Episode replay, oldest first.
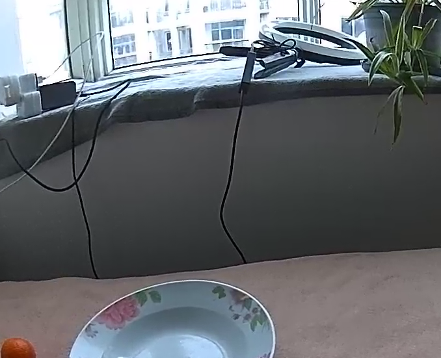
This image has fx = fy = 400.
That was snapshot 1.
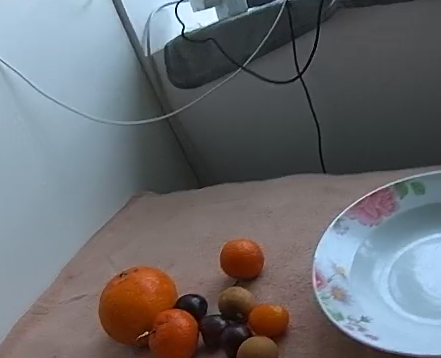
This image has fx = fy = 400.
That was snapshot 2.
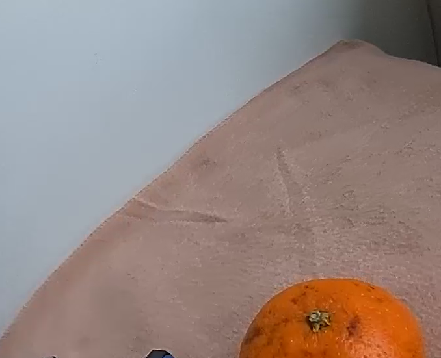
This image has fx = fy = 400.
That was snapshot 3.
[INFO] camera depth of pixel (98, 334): 24.1 cm
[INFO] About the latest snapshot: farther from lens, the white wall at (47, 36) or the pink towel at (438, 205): the white wall
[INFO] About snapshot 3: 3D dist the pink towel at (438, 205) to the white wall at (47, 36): 26.3 cm
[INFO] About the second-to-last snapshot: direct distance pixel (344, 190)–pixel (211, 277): 16.0 cm
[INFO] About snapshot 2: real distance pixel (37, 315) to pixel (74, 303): 6.7 cm
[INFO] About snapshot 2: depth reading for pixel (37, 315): 44.8 cm
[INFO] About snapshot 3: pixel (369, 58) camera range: 31.9 cm
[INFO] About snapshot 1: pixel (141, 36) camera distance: 131.8 cm
